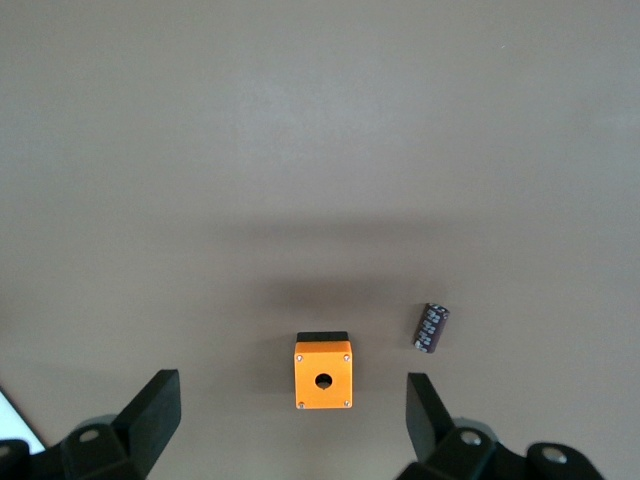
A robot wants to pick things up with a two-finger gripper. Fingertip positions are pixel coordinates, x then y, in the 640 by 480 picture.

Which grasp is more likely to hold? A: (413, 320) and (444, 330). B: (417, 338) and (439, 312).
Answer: A

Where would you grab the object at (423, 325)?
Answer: [[423, 354], [446, 299]]

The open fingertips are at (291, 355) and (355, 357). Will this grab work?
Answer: Yes

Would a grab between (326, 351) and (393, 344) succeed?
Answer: No

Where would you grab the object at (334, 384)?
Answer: [[289, 369], [357, 367]]

